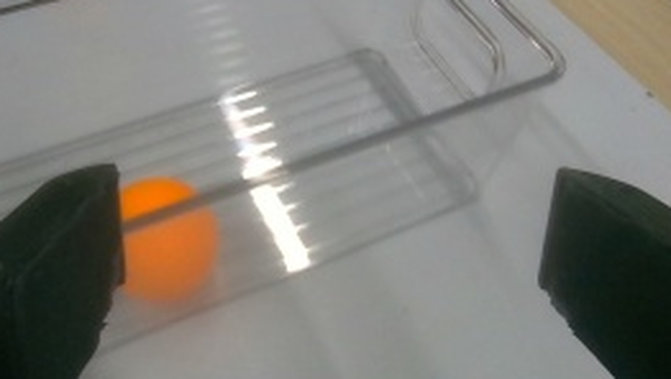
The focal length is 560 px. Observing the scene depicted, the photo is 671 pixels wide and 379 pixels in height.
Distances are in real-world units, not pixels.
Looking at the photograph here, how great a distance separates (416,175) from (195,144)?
0.096 metres

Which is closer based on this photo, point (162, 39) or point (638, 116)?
point (162, 39)

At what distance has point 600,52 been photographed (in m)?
0.293

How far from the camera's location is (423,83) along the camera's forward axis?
26.1cm

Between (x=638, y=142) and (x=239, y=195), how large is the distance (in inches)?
7.81

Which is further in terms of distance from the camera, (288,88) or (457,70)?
(288,88)

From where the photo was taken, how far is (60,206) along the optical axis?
6.6 centimetres

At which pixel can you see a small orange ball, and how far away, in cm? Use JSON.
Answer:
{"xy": [170, 236], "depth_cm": 15.1}

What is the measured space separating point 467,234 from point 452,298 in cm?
2.8

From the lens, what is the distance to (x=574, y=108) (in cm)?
26.9

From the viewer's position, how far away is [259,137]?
0.783ft

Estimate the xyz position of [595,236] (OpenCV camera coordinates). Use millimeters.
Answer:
(37, 7, 84)

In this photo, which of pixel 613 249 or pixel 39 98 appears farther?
pixel 39 98

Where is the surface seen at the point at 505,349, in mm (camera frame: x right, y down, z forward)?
(59, 55, 204)

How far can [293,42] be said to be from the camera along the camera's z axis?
248 mm

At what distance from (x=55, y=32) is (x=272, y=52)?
3.74 inches

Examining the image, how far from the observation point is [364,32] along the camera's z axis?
265 millimetres

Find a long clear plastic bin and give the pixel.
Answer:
(457, 106)

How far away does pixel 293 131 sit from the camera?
9.53 inches
